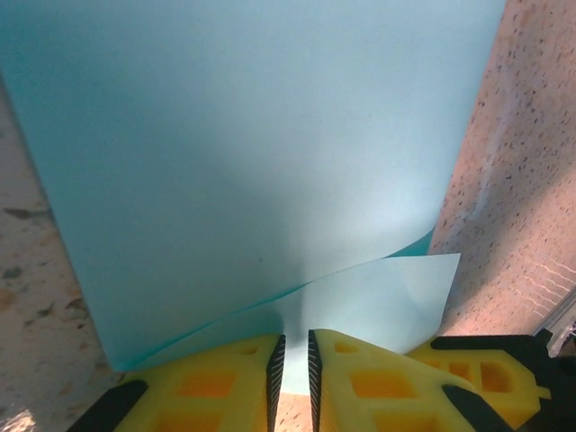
What's the z-distance of the spot at column 505, row 149 from the camera?
(A) 2.4 inches
(B) 5.0 inches
B
Taking depth into account, what's the distance between the spot at column 219, row 244 and the spot at column 346, row 322?
(A) 2.4 inches
(B) 1.6 inches
(C) 3.7 inches
A
distance camera the spot at column 342, row 30
(A) 4.8 inches
(B) 2.5 inches
(C) 1.3 inches
B
how far away is the spot at column 480, row 193 from the camera in this shot
(A) 3.3 inches
(B) 5.1 inches
B
If I drew a straight line from the spot at column 354, row 159 to the spot at column 505, row 149, how long would it be?
(A) 12.5 inches
(B) 3.1 inches
(C) 6.3 inches
B
For this image, determine the depth of the spot at column 315, row 252.
(A) 5.7 inches
(B) 1.3 inches
(C) 3.4 inches
(D) 2.1 inches
C
